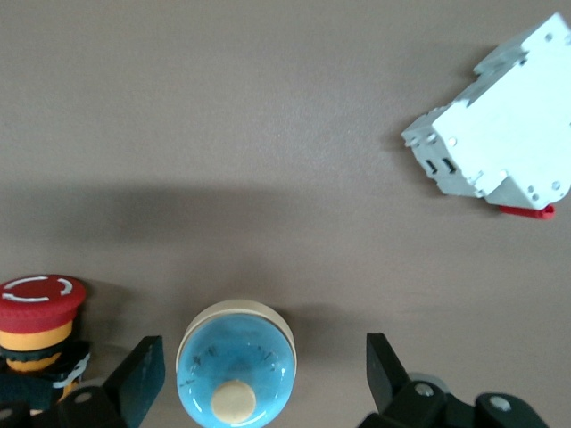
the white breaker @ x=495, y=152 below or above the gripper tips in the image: above
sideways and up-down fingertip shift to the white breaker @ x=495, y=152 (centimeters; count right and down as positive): [+10.4, -8.9]
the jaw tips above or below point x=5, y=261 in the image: below
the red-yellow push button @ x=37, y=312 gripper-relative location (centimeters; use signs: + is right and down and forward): [-9.7, -2.0, -1.3]
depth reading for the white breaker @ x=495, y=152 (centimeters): 15.4
